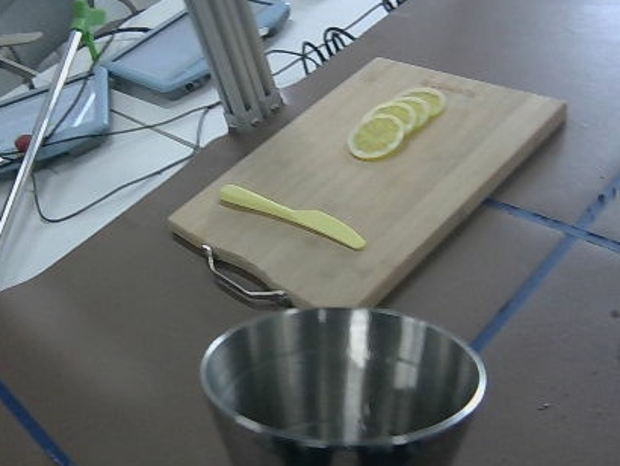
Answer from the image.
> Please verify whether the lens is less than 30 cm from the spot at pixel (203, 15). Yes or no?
no
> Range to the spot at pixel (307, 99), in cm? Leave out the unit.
87.3
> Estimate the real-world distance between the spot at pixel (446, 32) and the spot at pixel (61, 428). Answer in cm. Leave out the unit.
73.0
